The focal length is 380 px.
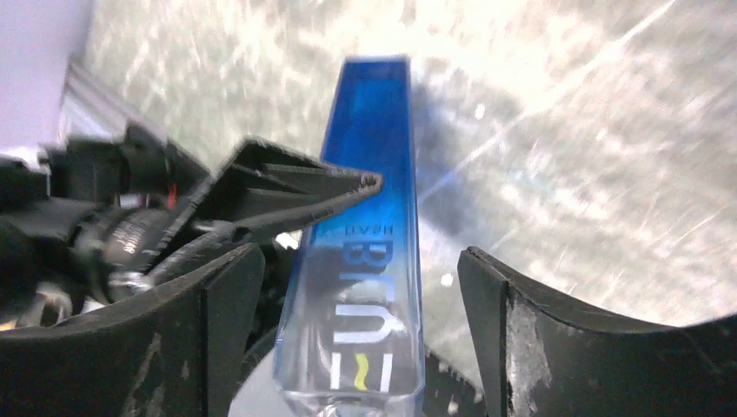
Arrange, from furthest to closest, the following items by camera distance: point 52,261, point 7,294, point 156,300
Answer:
point 52,261 > point 7,294 > point 156,300

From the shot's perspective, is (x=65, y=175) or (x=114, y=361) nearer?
(x=114, y=361)

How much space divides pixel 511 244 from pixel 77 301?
12.17 inches

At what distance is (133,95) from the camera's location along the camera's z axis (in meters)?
0.559

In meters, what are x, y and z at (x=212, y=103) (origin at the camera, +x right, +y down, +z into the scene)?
(-0.210, -0.133, 0.485)

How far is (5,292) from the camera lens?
0.548 ft

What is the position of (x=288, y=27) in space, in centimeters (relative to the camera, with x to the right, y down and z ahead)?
(-9.6, -20.1, 42.0)

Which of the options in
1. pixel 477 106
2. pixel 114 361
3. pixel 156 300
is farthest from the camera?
pixel 477 106

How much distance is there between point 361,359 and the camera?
144 mm

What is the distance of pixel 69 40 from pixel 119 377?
0.767 m

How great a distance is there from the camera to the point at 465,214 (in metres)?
0.349

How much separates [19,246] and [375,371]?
6.88 inches

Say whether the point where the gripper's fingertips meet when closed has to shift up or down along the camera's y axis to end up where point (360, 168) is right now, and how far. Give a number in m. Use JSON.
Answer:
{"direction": "up", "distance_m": 0.041}

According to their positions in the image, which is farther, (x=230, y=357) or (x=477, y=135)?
(x=477, y=135)

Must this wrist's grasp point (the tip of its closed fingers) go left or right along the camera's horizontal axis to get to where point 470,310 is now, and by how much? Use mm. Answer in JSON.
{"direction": "right", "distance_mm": 40}

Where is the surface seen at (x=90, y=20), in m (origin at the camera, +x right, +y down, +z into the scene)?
(-0.451, -0.296, 0.591)

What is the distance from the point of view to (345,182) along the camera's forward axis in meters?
0.203

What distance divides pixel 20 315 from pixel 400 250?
18.0cm

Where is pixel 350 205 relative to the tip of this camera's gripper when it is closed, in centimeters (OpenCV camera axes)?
(-0.7, -1.9, 4.6)

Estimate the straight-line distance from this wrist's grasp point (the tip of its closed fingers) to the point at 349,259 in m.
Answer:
0.024

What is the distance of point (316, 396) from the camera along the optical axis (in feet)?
0.455

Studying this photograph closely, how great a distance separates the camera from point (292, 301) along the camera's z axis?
6.38 inches

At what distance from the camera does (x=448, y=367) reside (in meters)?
0.371

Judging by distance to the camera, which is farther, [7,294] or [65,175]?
[65,175]

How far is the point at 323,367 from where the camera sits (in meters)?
0.143

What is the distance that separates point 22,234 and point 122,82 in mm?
487

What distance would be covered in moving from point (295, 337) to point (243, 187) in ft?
0.284
